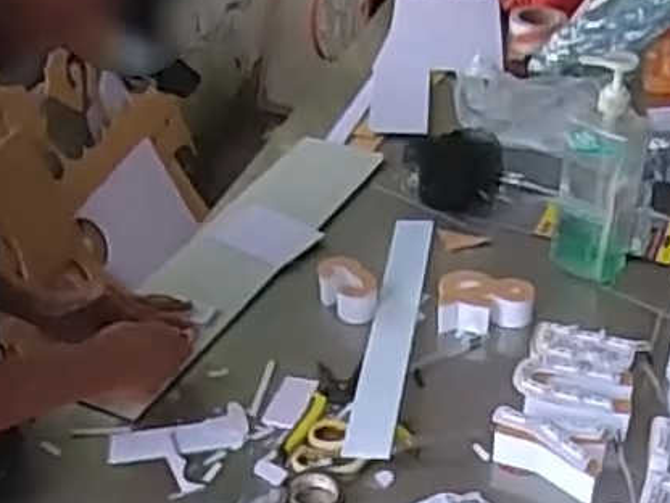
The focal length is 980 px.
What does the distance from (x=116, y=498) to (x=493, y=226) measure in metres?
0.66

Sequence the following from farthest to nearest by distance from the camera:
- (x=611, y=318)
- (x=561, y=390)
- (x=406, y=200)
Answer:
1. (x=406, y=200)
2. (x=611, y=318)
3. (x=561, y=390)

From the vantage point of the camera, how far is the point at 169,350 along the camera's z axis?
110.9 centimetres

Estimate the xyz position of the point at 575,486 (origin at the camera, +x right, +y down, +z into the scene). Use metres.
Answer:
(0.243, 0.236, 0.954)

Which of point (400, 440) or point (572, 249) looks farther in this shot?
point (572, 249)

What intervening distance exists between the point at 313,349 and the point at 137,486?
0.26 meters

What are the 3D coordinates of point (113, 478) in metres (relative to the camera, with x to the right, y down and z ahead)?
(-0.223, 0.232, 1.007)

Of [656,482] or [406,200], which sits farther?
[406,200]

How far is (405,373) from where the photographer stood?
3.645 ft

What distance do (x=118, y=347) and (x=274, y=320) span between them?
0.19 meters

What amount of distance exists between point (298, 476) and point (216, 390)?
166 mm

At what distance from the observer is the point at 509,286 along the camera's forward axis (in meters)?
1.19

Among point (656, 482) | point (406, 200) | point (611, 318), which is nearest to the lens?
point (656, 482)

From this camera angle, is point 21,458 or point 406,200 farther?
point 406,200

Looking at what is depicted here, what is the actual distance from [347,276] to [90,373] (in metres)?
0.34

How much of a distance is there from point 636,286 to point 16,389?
0.75 metres

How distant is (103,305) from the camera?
1.11 meters

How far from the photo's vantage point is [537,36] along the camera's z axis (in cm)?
189.9

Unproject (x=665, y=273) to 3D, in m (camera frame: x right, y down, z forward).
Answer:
(0.430, 0.028, 1.242)

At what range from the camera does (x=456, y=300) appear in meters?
1.19

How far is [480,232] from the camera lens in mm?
1374

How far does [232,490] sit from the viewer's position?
38.66 inches

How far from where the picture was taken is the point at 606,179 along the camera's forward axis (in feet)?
4.02
